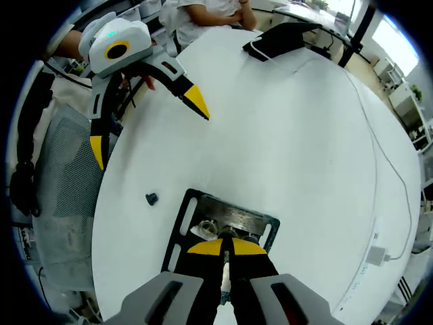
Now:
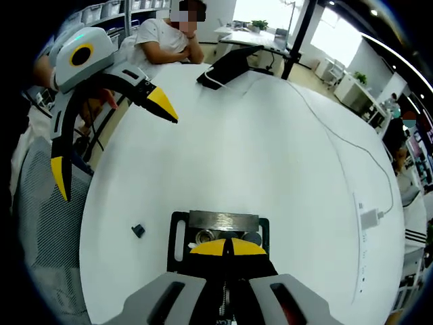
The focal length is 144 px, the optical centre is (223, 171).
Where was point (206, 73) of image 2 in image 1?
[251, 43]
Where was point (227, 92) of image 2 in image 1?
[274, 67]
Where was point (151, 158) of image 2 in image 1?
[178, 128]
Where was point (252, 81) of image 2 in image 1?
[304, 60]
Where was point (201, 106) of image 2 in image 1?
[242, 78]
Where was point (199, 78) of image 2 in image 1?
[245, 47]
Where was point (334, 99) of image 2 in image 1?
[388, 104]
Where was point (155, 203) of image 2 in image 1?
[173, 176]
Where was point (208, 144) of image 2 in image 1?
[241, 123]
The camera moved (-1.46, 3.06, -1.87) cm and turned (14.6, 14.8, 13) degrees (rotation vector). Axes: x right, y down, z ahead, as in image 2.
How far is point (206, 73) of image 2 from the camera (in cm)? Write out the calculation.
Match in image 1: (251, 43)
Lens distortion: too large to triangulate
Depth ≈ 26.7 cm
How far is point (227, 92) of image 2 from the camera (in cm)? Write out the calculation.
Match in image 1: (274, 67)
Lens distortion: too large to triangulate
Depth ≈ 33.4 cm
